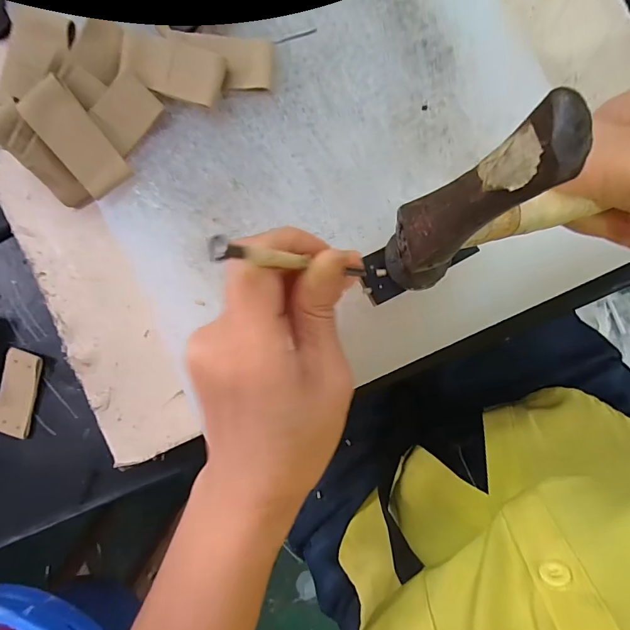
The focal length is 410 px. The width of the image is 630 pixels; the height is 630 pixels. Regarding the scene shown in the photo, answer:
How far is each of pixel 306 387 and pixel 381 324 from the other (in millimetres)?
83

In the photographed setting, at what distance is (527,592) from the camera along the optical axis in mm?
185

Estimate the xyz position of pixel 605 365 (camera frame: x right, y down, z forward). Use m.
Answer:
(0.250, 0.044, 0.349)

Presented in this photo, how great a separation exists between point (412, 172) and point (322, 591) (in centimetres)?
36.9

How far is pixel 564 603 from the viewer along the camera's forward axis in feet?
0.564

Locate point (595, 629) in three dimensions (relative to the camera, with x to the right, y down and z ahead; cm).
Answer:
(11.1, 12.5, 16.1)

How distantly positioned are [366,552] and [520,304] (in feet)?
0.768

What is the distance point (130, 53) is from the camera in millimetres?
229

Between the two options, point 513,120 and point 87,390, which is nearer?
point 513,120

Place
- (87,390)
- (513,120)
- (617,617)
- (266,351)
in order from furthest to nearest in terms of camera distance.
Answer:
(87,390) → (513,120) → (617,617) → (266,351)

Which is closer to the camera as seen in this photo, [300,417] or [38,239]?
[300,417]

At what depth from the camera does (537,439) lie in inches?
11.50

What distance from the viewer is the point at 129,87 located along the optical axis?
230 millimetres

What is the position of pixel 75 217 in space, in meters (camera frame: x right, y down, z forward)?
(-0.160, -0.065, 0.271)

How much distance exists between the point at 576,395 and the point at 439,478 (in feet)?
0.417

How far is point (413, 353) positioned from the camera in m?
0.224

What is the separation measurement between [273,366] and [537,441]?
0.240 meters

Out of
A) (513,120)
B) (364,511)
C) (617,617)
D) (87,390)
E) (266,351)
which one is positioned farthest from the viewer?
(364,511)

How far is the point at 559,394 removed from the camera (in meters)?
0.317

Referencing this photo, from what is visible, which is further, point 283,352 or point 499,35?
point 499,35

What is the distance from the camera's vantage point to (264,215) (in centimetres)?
23.3

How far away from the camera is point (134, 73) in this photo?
0.230 meters

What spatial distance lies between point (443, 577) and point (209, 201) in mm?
248
